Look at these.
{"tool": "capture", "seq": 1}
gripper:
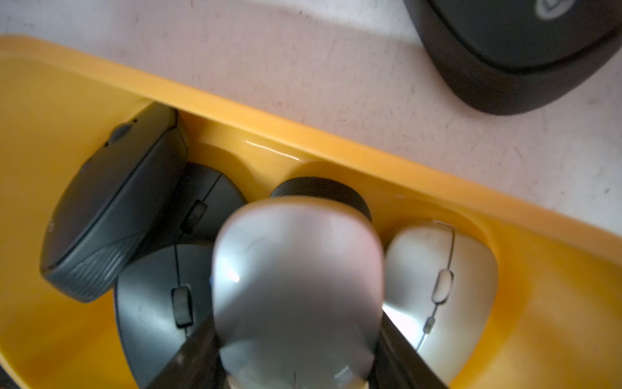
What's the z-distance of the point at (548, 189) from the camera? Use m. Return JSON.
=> {"value_m": 0.107}
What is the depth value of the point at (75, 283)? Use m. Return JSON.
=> {"value_m": 0.094}
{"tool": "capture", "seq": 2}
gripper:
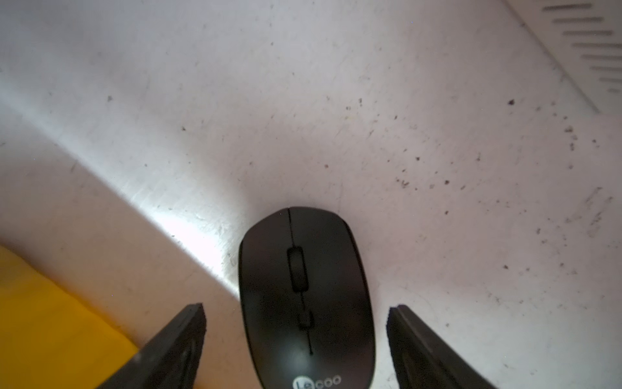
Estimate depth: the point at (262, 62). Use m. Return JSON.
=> {"value_m": 0.099}
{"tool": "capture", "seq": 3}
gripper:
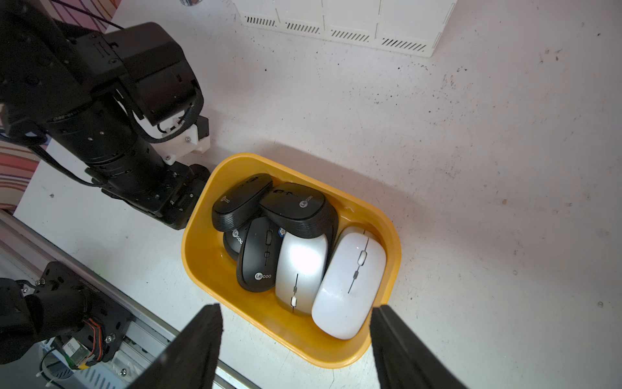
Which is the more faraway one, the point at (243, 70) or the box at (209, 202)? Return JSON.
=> {"value": "point at (243, 70)"}
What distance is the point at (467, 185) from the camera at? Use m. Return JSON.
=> {"value_m": 0.286}
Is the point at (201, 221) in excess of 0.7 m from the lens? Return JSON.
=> {"value": false}
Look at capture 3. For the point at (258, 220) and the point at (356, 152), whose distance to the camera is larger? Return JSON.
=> {"value": "point at (356, 152)"}
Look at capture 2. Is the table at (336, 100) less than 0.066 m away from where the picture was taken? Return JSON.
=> {"value": false}
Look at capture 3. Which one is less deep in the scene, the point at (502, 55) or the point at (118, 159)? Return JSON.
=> {"value": "point at (118, 159)"}
